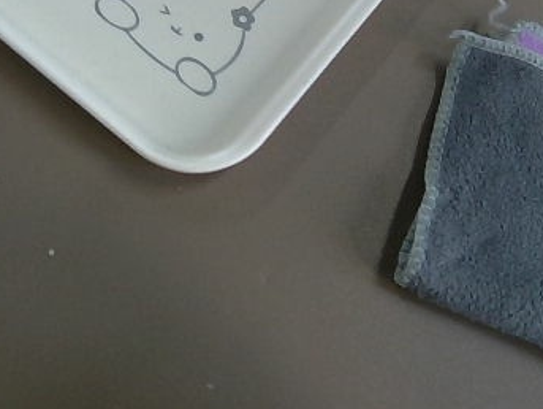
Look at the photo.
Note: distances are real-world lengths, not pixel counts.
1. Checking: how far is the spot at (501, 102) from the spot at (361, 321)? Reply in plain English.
Between the spot at (501, 102) and the spot at (361, 321), the distance is 109 millimeters.
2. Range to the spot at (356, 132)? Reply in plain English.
The camera sees the spot at (356, 132) at a depth of 302 millimeters.
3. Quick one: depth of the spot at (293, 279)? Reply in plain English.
In this image, the depth of the spot at (293, 279) is roughly 283 millimeters.
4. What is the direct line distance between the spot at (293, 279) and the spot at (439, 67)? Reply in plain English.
The Euclidean distance from the spot at (293, 279) to the spot at (439, 67) measures 114 millimeters.
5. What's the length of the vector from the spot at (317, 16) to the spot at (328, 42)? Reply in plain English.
The spot at (317, 16) and the spot at (328, 42) sit about 15 millimeters from each other.
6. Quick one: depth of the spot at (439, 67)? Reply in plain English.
The spot at (439, 67) sits 315 millimeters from the camera.
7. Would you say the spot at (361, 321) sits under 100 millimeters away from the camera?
Nope
